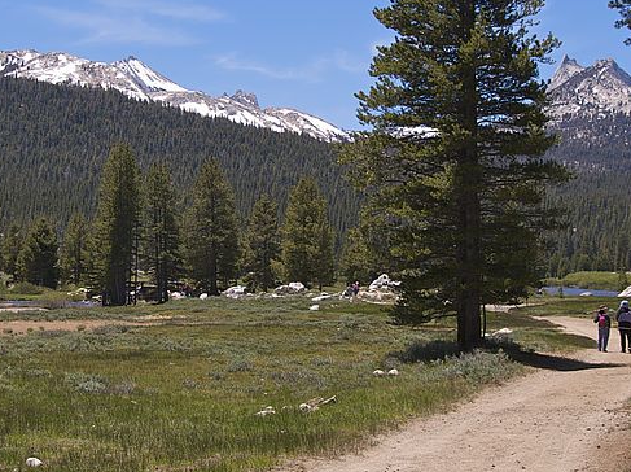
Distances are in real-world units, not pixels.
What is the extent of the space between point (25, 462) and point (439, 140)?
17141 mm

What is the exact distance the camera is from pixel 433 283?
84.3 feet

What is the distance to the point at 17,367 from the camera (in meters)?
26.7

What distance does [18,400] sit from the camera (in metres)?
19.6

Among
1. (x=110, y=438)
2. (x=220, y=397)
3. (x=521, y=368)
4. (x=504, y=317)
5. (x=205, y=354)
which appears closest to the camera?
(x=110, y=438)

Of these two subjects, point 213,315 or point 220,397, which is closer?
point 220,397

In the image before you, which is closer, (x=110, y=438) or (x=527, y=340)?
(x=110, y=438)

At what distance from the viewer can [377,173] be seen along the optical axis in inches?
1040

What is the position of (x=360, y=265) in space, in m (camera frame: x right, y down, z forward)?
(1.59, 1.01, 26.60)

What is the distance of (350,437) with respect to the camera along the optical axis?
556 inches

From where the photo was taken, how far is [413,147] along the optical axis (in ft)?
85.3

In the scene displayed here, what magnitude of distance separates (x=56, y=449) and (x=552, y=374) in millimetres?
15176

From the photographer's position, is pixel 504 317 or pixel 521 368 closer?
pixel 521 368

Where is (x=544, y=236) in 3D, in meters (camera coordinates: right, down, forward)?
(8.22, 0.01, 27.16)

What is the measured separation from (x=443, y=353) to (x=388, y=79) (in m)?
9.60

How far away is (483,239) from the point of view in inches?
1041

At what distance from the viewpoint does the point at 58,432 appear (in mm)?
15565

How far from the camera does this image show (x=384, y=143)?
26.0 meters

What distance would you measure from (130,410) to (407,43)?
15681mm

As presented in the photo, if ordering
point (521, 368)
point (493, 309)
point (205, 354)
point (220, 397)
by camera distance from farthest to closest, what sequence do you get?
point (493, 309)
point (205, 354)
point (521, 368)
point (220, 397)

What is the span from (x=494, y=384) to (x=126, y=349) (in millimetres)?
18665

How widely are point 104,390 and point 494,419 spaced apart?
1116cm

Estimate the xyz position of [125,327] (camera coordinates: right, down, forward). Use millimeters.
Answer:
(-11836, 5654, 46967)
